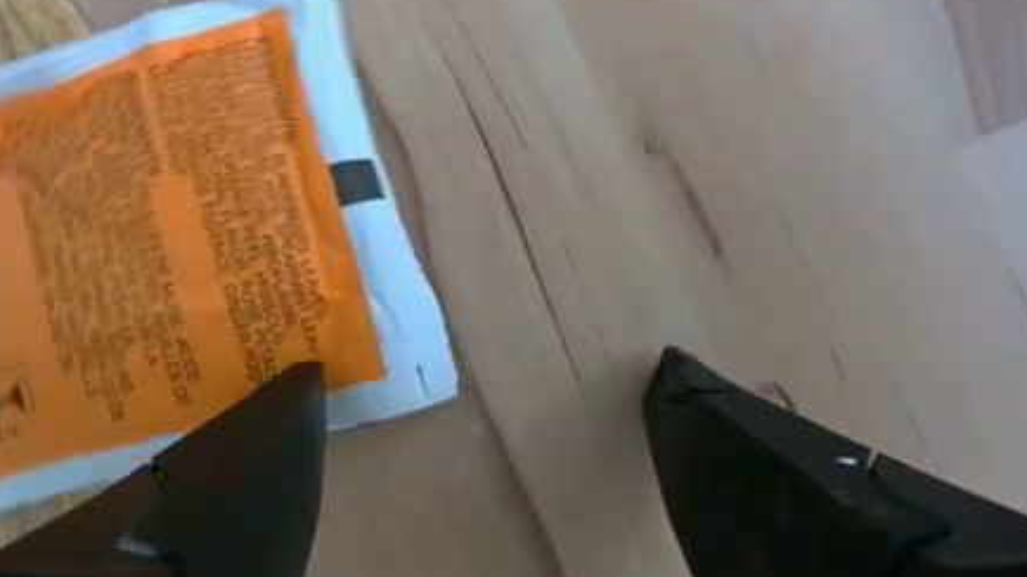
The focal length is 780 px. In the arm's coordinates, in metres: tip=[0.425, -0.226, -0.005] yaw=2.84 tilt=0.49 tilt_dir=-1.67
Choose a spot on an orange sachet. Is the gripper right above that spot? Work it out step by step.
Orange sachet: at (126, 313)
Going straight down, the gripper lands at: (505, 402)
Error right in the image ≈ -0.055 m
Error up in the image ≈ 0.012 m
Image right, in the arm's axes = (cos(yaw), sin(yaw)) = (cos(2.84), sin(2.84)) = (-0.955, 0.297)
Image up, in the arm's axes = (-sin(yaw), cos(yaw)) = (-0.297, -0.955)
Move = error right × image right + error up × image up = -0.055 × (-0.955, 0.297) + 0.012 × (-0.297, -0.955) = (0.049, -0.028) m
Goal = tip + move = (0.425, -0.226) + (0.049, -0.028) = (0.474, -0.254) m
Length of the move = √(0.049² + (-0.028)²) = 0.056 m
Lined up (within 0.02 m)? 0.056 ≥ 0.02, so no
